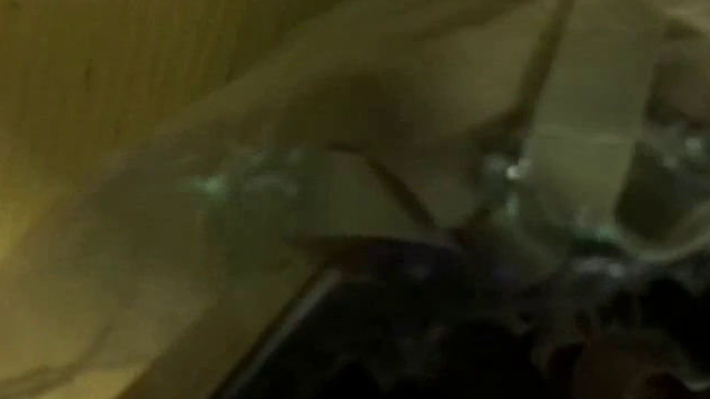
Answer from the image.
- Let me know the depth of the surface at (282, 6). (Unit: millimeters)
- 229 mm
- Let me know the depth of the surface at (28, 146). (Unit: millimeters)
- 278 mm
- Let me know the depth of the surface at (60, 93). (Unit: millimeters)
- 263 mm
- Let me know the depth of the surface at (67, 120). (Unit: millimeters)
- 268 mm
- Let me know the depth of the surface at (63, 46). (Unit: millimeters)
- 253 mm
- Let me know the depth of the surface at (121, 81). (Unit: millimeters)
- 256 mm
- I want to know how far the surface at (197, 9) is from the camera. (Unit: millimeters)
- 236 mm
